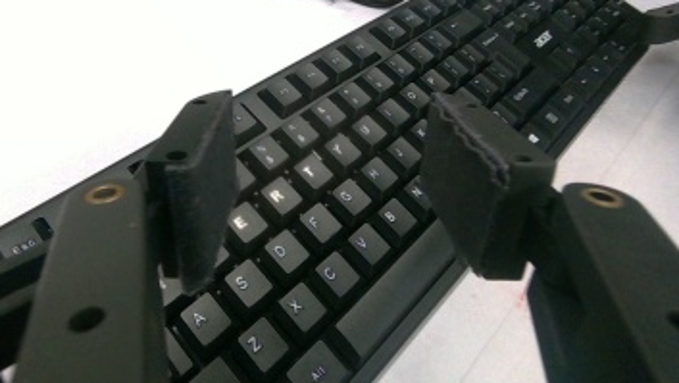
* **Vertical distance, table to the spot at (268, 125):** 0.018 m
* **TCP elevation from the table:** 0.085 m
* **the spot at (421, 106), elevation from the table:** 0.021 m
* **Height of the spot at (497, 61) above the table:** 0.021 m
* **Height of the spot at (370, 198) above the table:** 0.015 m
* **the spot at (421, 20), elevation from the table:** 0.024 m
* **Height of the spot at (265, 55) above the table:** 0.000 m
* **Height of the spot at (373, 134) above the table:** 0.021 m
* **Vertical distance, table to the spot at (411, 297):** 0.016 m
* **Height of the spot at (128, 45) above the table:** 0.000 m
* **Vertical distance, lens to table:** 0.170 m
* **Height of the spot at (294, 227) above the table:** 0.017 m
